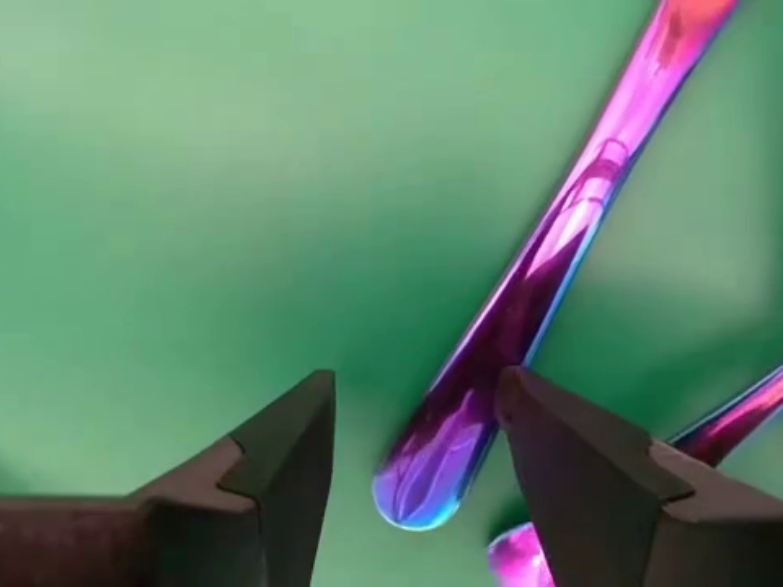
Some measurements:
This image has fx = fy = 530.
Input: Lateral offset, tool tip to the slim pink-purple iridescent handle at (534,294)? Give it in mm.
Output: 20mm right.
